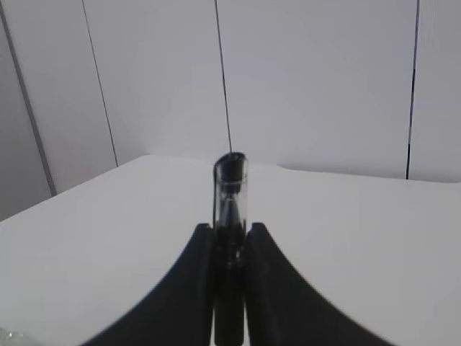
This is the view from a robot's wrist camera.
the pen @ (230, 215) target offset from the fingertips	right 0.1 cm; up 1.2 cm; back 0.8 cm
